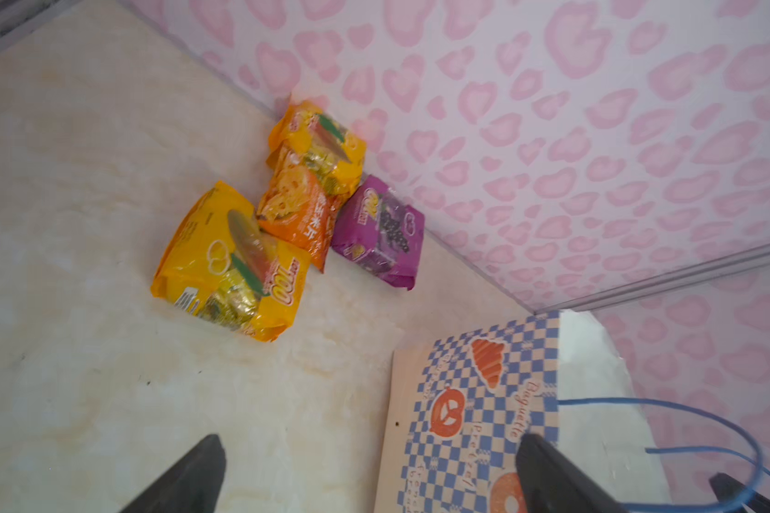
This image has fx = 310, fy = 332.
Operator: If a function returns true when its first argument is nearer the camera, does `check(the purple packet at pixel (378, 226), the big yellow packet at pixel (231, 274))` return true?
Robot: No
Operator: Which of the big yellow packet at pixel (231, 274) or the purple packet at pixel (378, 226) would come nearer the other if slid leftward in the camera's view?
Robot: The purple packet
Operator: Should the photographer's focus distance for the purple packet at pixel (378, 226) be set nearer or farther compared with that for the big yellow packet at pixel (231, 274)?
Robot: Farther
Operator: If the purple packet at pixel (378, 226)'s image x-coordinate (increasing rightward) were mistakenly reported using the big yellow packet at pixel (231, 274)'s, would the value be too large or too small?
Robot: Too small
